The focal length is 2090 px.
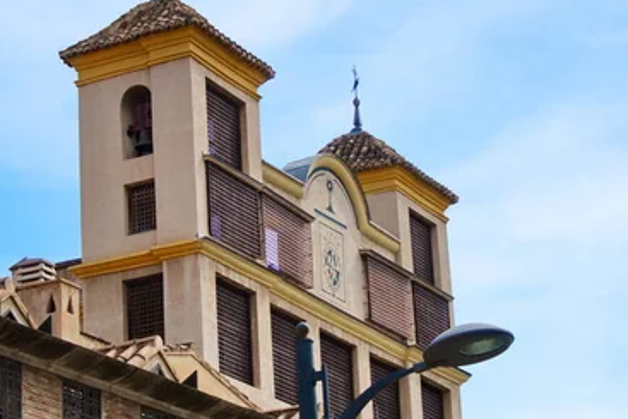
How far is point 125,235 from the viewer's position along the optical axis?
33721 millimetres

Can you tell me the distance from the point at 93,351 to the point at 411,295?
16.6 metres

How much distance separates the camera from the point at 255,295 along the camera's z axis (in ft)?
112

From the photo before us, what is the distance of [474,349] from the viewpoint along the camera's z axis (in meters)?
13.7

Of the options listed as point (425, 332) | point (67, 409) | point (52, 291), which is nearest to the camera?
point (67, 409)

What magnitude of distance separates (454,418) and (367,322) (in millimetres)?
3734

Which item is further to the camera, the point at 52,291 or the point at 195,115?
the point at 195,115

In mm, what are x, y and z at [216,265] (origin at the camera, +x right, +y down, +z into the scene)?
(-1554, 900, 33255)

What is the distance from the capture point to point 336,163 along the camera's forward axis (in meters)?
38.0

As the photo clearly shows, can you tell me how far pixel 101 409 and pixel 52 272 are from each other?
8.14 m

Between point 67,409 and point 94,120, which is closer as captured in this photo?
point 67,409

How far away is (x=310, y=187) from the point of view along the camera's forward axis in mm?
37258

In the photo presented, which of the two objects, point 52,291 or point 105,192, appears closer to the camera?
point 52,291

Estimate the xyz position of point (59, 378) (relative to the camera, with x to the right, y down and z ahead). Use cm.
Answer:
(-293, 195, 2393)

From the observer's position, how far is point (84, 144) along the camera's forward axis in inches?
1368

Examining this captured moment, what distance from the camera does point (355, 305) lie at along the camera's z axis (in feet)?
124

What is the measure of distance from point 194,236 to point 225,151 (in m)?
2.38

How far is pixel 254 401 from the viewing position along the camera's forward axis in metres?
33.1

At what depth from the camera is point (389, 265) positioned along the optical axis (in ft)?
128

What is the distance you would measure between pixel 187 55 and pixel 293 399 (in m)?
6.00

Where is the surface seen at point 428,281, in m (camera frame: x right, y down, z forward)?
(2.27, 1.42, 41.37)

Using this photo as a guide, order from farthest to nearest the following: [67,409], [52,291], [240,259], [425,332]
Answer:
[425,332] > [240,259] > [52,291] > [67,409]

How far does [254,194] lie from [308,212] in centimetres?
213
